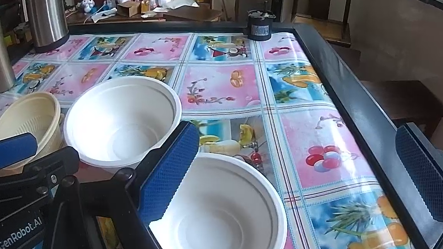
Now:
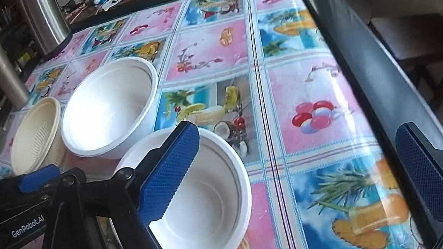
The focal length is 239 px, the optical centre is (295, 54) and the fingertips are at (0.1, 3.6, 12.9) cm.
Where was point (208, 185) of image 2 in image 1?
[227, 212]
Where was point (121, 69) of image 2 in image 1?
[135, 87]
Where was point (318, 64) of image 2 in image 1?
[326, 115]
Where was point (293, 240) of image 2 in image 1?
out of view
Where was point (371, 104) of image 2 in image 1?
[372, 151]
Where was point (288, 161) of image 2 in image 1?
[305, 193]
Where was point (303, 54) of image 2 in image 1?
[312, 105]
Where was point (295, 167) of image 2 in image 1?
[311, 199]
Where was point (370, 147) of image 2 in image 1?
[373, 186]
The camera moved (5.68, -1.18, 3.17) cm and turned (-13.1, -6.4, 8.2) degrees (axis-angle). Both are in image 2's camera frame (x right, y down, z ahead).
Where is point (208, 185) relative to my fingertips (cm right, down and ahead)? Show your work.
Same point in image 1: (227, 212)
Lens distortion: too large to triangulate
Depth by eye ≈ 18.5 cm
Right of the camera ≈ -8.0 cm
Down from the camera ≈ 12.0 cm
Offset = (right, down, depth) - fingertips = (-8.0, 12.0, 18.5) - (0.1, 3.6, 12.9) = (-8.1, 8.4, 5.6) cm
Between the fingers? no
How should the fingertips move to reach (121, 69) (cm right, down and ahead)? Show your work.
Same point in image 1: (135, 87)
Lens distortion: too large to triangulate
Depth by eye ≈ 25.4 cm
Right of the camera ≈ -23.2 cm
Down from the camera ≈ 2.0 cm
Offset = (right, down, depth) - fingertips = (-23.2, 2.0, 25.4) - (0.1, 3.6, 12.9) = (-23.3, -1.6, 12.5) cm
Between the fingers? no
